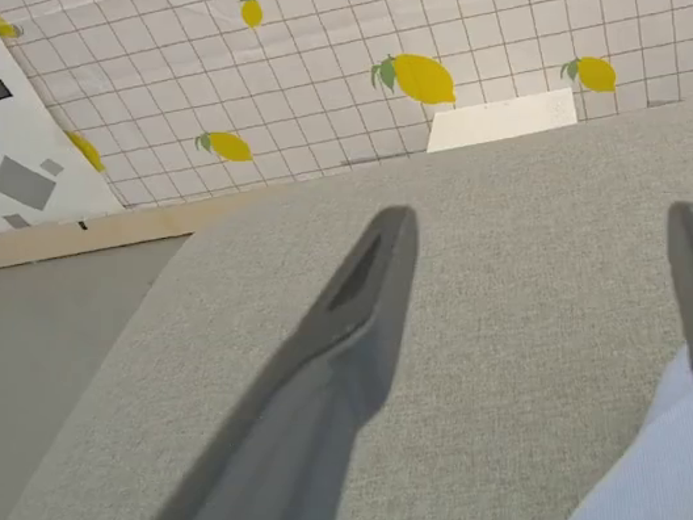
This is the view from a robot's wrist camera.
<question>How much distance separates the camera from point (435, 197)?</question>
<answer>413 mm</answer>
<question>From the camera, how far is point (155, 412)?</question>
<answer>373 mm</answer>
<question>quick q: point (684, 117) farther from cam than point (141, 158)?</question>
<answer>Nope</answer>
